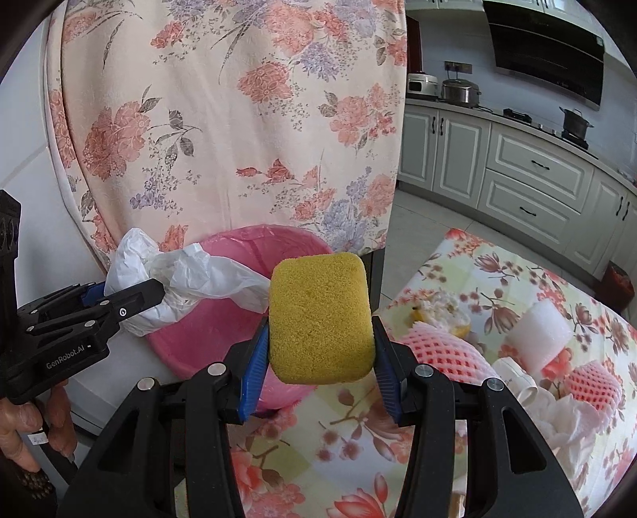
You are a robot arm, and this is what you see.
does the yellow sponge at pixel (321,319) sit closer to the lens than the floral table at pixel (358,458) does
yes
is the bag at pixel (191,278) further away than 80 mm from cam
yes
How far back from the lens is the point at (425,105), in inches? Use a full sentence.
From the viewpoint of this photo, the point at (425,105) is 52.2 in away.
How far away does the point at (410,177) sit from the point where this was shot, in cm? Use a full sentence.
The point at (410,177) appears at a camera distance of 178.2 cm.
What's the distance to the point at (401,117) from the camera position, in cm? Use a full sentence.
The point at (401,117) is at a depth of 50.8 cm.
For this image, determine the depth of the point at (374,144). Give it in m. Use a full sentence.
The distance between the lens and the point at (374,144) is 0.509 m.
